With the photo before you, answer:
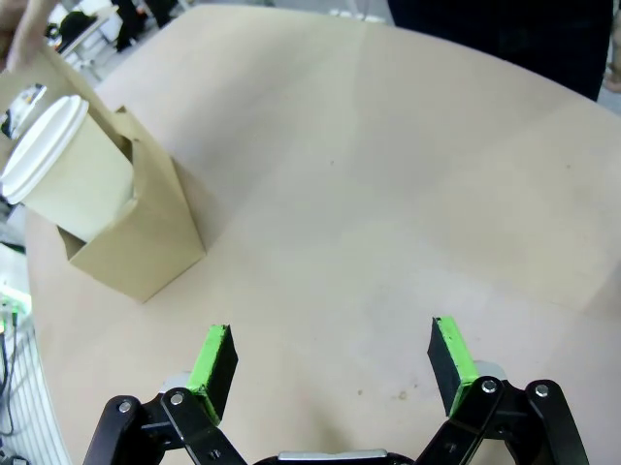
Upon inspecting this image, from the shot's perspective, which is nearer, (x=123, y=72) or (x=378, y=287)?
(x=378, y=287)

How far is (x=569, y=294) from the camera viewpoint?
18.3cm

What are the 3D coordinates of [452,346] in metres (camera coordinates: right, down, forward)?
(0.048, 0.036, 0.110)

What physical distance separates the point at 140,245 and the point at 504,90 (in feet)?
1.145

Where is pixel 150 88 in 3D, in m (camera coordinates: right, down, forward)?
(-0.282, -0.269, 0.541)

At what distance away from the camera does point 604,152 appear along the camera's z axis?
0.213 metres

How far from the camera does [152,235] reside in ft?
0.855

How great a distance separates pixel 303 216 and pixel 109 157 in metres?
0.161

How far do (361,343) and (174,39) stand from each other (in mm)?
736

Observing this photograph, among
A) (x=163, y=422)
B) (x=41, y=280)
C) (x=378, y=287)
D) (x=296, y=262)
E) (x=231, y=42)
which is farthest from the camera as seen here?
(x=231, y=42)

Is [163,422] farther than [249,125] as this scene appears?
No

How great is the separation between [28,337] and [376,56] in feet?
2.733

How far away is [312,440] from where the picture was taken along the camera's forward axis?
20.0 centimetres

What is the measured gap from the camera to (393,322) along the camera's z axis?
0.220m

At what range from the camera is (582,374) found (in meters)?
0.157

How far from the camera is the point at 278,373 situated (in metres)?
0.230

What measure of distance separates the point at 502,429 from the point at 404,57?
1.209ft

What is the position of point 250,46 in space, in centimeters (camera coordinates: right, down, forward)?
(-9.1, -29.5, 47.7)

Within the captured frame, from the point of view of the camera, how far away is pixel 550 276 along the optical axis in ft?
0.634

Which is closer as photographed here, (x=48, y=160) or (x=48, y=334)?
(x=48, y=160)

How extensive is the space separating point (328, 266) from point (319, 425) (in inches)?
4.40

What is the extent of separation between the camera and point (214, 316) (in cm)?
26.9

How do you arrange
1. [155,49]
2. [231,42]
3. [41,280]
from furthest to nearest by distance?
[155,49]
[231,42]
[41,280]
